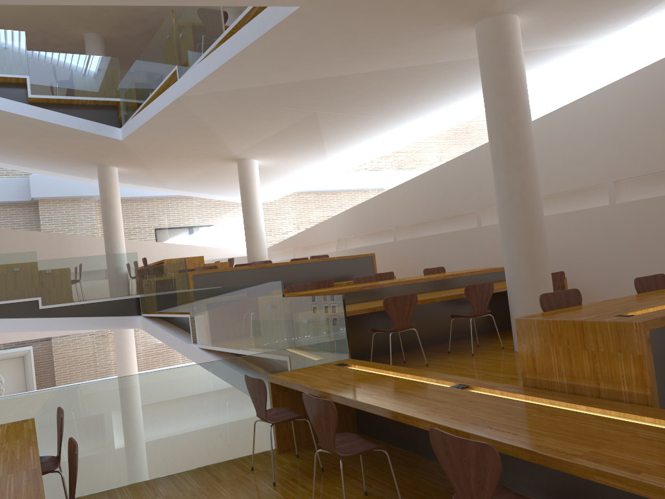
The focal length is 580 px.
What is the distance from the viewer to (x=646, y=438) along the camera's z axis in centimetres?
217

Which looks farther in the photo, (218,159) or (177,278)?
(218,159)

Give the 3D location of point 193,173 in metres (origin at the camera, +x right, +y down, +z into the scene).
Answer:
(-3.18, -1.75, 13.22)

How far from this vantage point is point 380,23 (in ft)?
18.2

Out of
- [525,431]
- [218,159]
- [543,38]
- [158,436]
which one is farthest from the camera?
[218,159]

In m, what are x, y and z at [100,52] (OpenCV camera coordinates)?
(-5.18, -4.40, 12.89)

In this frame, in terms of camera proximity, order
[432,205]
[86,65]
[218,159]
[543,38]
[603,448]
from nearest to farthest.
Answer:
[603,448], [543,38], [432,205], [86,65], [218,159]

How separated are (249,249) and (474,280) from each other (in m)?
5.86

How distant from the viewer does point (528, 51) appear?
6754 millimetres

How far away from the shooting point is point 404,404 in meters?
3.11

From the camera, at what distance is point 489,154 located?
8302mm

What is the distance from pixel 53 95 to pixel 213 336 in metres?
5.58

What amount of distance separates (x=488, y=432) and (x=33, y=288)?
9.05m

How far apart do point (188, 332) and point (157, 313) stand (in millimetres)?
1026

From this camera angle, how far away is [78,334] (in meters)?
14.1

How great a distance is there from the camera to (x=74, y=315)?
10.1 metres

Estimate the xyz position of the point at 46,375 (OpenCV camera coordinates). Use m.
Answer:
(-6.80, 3.00, 13.70)

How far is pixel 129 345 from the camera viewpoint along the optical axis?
12649mm

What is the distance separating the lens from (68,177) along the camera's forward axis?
14295 millimetres

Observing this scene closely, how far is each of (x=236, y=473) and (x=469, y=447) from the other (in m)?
2.50

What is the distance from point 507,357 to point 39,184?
12.5 m

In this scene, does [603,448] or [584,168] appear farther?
[584,168]

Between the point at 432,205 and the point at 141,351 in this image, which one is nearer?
the point at 432,205
